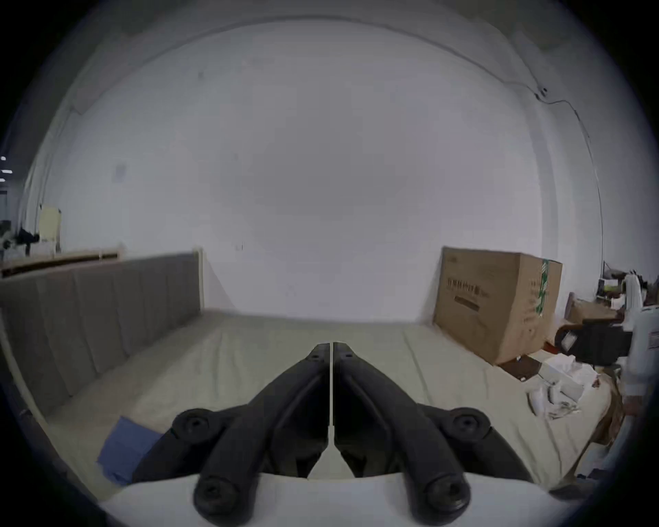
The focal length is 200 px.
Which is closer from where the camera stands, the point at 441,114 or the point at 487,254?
the point at 487,254

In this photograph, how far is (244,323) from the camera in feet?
3.198

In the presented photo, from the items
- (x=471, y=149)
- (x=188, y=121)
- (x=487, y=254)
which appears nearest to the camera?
(x=487, y=254)

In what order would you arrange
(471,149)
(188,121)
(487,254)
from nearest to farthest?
(487,254) < (188,121) < (471,149)

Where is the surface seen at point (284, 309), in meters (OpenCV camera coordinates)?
(-0.269, 0.269, 1.112)

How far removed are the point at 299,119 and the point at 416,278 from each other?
124.4cm

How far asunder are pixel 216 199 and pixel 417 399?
1368 millimetres

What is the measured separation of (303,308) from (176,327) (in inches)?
28.29

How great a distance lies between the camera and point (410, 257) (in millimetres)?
1132

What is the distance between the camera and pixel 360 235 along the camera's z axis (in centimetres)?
109.8

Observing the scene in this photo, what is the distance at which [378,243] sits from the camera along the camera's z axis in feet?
3.640

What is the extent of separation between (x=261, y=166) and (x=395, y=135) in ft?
2.868

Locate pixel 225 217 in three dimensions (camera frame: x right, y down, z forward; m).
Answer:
(-0.621, -0.282, 1.033)

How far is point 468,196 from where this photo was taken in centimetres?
111.2

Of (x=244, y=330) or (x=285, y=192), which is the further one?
(x=285, y=192)

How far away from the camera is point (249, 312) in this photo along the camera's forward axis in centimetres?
109.9

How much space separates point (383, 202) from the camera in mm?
1085

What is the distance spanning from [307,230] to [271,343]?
24.64 inches

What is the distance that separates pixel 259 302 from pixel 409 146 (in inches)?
53.83

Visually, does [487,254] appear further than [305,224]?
No

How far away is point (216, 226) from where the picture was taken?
1.034 metres

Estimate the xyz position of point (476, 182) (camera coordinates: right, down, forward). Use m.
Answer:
(1.089, -0.615, 1.103)

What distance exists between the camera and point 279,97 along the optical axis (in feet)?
3.153
